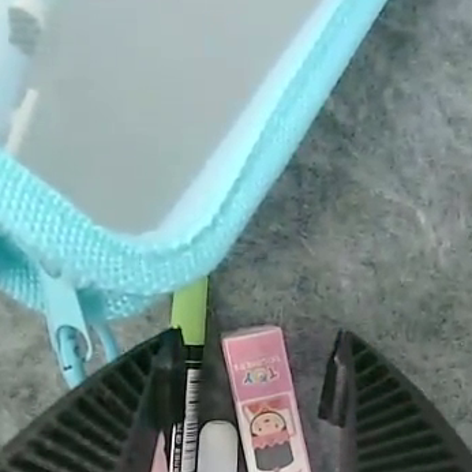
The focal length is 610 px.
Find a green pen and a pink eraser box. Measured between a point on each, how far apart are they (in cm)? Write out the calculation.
Green pen: pixel (191, 300), depth ≈ 17.4 cm
Pink eraser box: pixel (255, 352), depth ≈ 16.4 cm
Gap in the image plane ≈ 2.2 cm
Depth gap = 17.4 − 16.4 = 1.0 cm
Straight-line distance = √(gap in the image plane² + depth gap²) = √(2.2² + 1.0²) = 2.4 cm
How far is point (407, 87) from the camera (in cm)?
19.0
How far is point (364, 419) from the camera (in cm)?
10.0
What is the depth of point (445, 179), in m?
0.188
